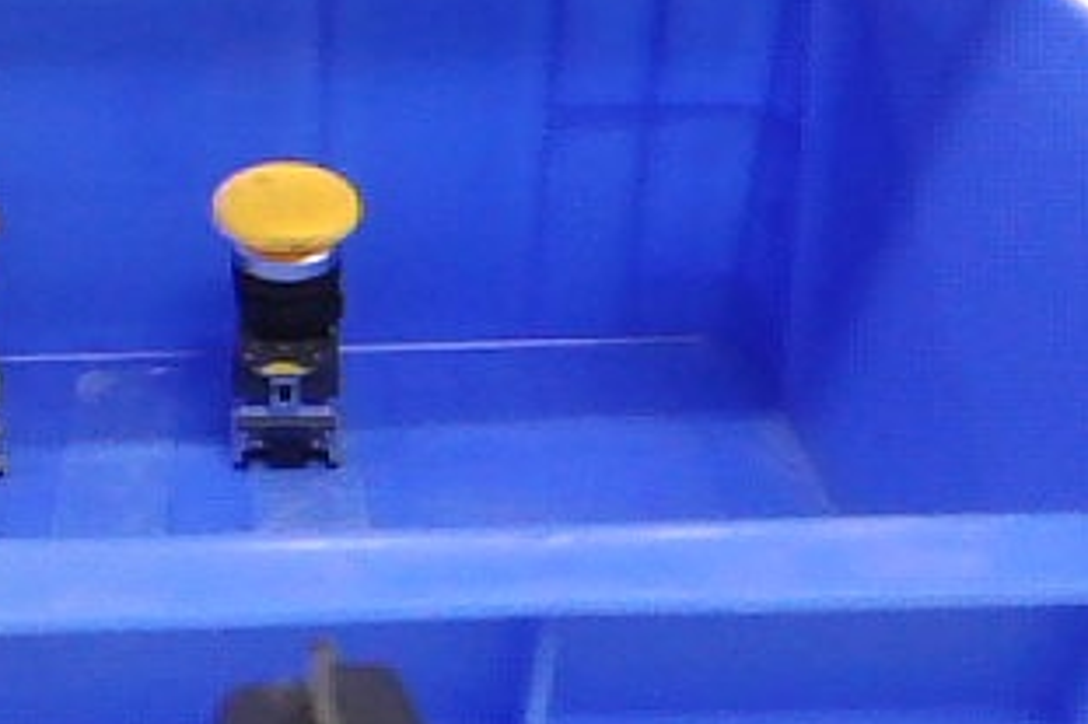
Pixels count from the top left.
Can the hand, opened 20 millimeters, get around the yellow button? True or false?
False
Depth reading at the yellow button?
The distance from the camera to the yellow button comes out to 401 millimeters.
